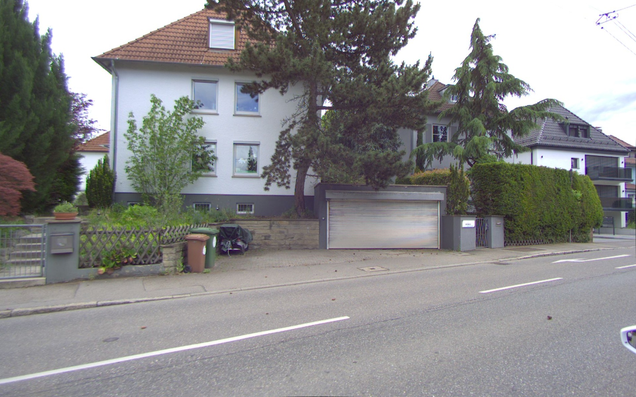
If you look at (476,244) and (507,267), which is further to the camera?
(476,244)

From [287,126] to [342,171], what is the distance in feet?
10.6

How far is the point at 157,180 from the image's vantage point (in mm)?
13016

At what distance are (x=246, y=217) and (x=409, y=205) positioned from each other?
6.74 m

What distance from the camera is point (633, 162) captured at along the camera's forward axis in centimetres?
3886

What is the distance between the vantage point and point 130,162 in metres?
14.1

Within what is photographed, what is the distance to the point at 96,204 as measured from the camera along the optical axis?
12979 mm

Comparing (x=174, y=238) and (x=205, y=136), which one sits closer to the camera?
(x=174, y=238)

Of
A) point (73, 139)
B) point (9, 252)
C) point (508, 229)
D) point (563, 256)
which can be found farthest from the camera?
point (508, 229)

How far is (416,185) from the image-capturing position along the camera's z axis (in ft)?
45.3

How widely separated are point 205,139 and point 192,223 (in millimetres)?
6135

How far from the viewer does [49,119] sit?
34.9 ft

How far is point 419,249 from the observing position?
12566 millimetres

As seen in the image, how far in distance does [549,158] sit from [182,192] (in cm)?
3058

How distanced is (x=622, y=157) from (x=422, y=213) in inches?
1574

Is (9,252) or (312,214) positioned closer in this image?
(9,252)

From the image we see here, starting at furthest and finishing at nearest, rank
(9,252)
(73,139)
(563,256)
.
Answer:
(73,139) → (563,256) → (9,252)

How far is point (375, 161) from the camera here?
10.7m

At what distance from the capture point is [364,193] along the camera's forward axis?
521 inches

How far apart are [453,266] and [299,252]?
195 inches

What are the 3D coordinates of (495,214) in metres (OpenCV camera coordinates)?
(7.69, 0.56, 14.34)

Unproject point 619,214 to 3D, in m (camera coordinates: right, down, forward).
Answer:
(28.76, 1.22, 31.33)

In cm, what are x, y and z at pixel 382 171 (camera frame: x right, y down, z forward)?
(236, -109, 1250)
